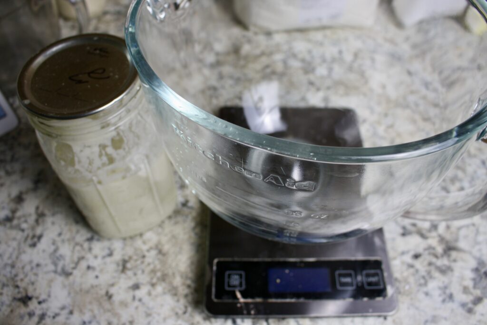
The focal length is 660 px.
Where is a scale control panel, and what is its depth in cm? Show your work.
Position in the image: (297, 279)
Edge pixels: (213, 280), (384, 279)
Size in pixels = sqrt((384 - 213)^2 + (280 - 279)^2) = 171 px
True size: about 13.4 cm
Distance from the camera = focal length * true size / size in pixels = 660 * 13.4 / 171 = 51.7 cm
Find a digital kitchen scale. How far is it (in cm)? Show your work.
Position in the image: (295, 264)
Edge pixels: (289, 316), (317, 108)
Size in pixels = sqrt((317 - 289)^2 + (316 - 108)^2) = 210 px
True size: about 16.6 cm
Distance from the camera = focal length * true size / size in pixels = 660 * 16.6 / 210 = 52.2 cm
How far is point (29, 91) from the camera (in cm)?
46.3
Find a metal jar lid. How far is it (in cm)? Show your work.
Position in the image: (76, 76)
Edge pixels: (19, 95), (130, 60)
Size in pixels = sqrt((130 - 19)^2 + (95 - 60)^2) = 116 px
True size: about 8.3 cm
Distance from the camera = focal length * true size / size in pixels = 660 * 8.3 / 116 = 47.2 cm
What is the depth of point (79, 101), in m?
0.459
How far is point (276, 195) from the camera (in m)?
0.432
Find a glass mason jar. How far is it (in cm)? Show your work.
Position in the image: (103, 145)
Edge pixels: (55, 43), (144, 230)
Size in pixels = sqrt((144 - 55)^2 + (230 - 43)^2) = 207 px
True size: about 15.5 cm
Distance from the camera = focal length * true size / size in pixels = 660 * 15.5 / 207 = 49.4 cm
